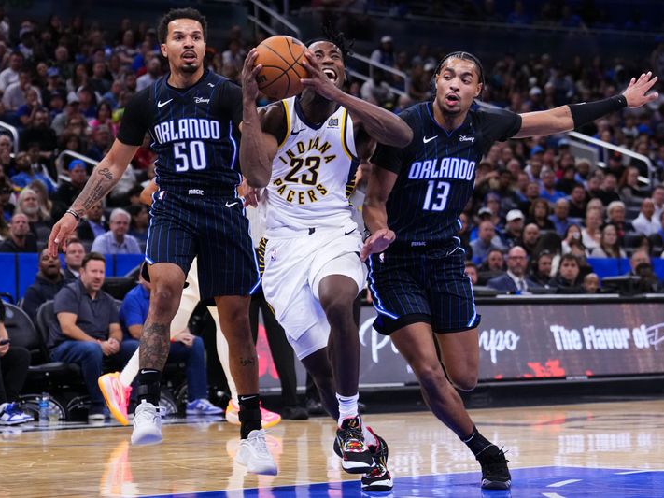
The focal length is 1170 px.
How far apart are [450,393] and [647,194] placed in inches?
614

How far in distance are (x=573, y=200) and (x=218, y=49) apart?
26.0ft

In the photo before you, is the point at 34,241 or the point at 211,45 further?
the point at 211,45

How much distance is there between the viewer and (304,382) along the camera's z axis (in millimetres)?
11522

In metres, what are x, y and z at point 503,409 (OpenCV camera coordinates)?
(1.73, 1.62, 11.81)

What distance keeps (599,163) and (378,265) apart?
1657 centimetres

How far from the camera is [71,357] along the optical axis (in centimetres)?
1057

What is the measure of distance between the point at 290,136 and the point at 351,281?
33.0 inches

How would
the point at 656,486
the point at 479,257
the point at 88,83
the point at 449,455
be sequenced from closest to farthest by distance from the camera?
1. the point at 656,486
2. the point at 449,455
3. the point at 479,257
4. the point at 88,83

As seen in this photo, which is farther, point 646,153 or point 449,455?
point 646,153

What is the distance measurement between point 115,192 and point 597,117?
950 centimetres

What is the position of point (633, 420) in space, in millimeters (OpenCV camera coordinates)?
(2626, 1496, 10186)

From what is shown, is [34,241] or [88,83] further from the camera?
[88,83]

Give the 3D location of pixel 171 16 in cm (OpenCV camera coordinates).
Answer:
(-88, -128, 641)

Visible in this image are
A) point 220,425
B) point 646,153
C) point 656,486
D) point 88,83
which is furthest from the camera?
point 646,153

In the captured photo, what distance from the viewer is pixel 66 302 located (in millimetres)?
10730

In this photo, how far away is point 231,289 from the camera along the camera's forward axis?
633cm

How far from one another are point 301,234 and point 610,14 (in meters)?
26.3

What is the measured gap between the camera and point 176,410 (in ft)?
36.6

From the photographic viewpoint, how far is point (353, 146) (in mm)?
6196

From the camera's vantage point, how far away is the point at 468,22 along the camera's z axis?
27032 mm

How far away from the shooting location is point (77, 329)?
10.7m

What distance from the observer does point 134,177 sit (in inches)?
613
